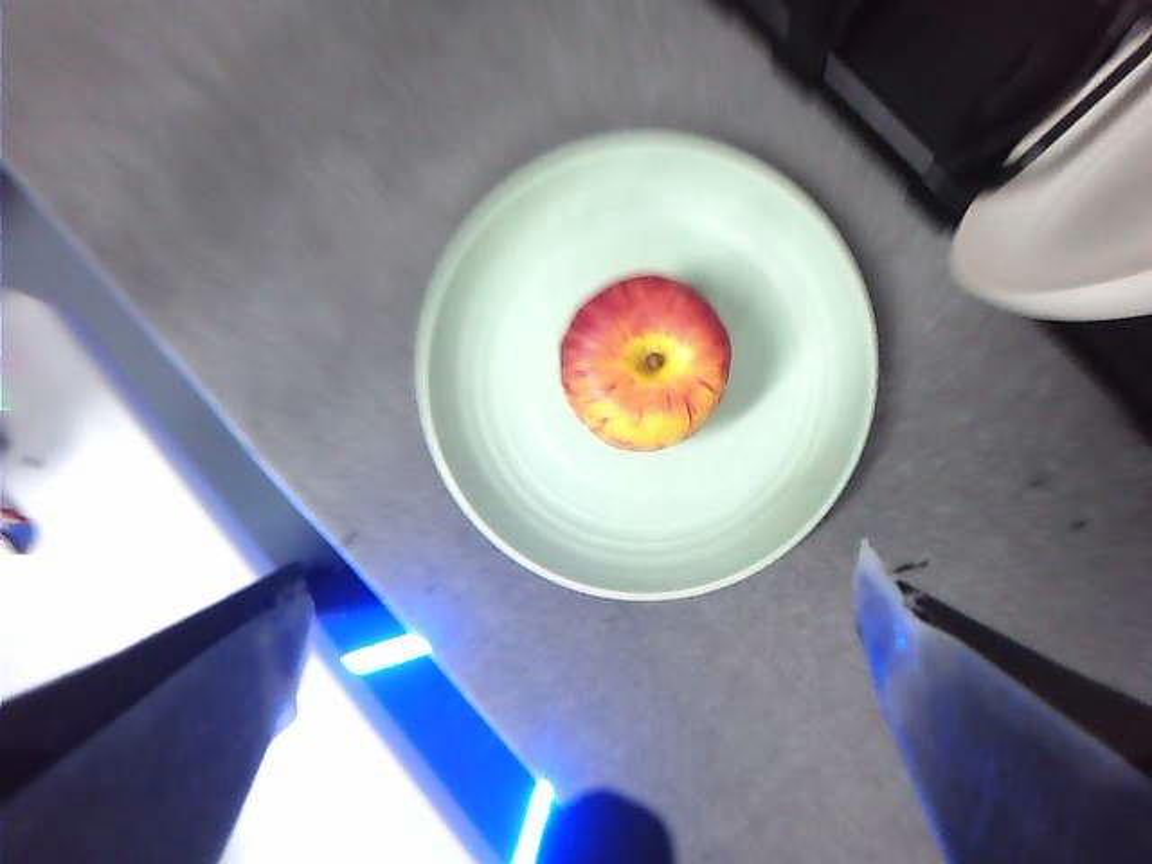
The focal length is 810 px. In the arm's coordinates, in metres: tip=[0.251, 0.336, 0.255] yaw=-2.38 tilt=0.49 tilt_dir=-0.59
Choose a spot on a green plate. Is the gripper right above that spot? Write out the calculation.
Green plate: at (690, 517)
Going straight down, the gripper lands at: (646, 542)
Offset right in the picture ≈ 0.020 m
Offset up in the picture ≈ 0.011 m
Picture right, in the arm's axes = (cos(yaw), sin(yaw)) = (cos(-2.38), sin(-2.38)) = (-0.724, -0.690)
Picture up, in the arm's axes = (-sin(yaw), cos(yaw)) = (0.690, -0.724)
Move = offset right · picture right + offset up · picture up = 0.020 · (-0.724, -0.690) + 0.011 · (0.690, -0.724) = (-0.007, -0.022) m
Goal = tip + move = (0.251, 0.336) + (-0.007, -0.022) = (0.244, 0.314) m
Distance to move = √((-0.007)² + (-0.022)²) = 0.023 m
Lined up (within 0.02 m)? 0.023 ≥ 0.02, so no
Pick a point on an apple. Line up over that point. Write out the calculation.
Apple: at (645, 350)
Going straight down, the gripper lands at: (646, 542)
Offset right in the picture ≈ 0.002 m
Offset up in the picture ≈ 0.075 m
Picture right, in the arm's axes = (cos(yaw), sin(yaw)) = (cos(-2.38), sin(-2.38)) = (-0.724, -0.690)
Picture up, in the arm's axes = (-sin(yaw), cos(yaw)) = (0.690, -0.724)
Move = offset right · picture right + offset up · picture up = 0.002 · (-0.724, -0.690) + 0.075 · (0.690, -0.724) = (0.050, -0.056) m
Goal = tip + move = (0.251, 0.336) + (0.050, -0.056) = (0.301, 0.280) m
Distance to move = √(0.050² + (-0.056)²) = 0.075 m
Lined up before moving (within 0.02 m)? 0.075 ≥ 0.02, so no
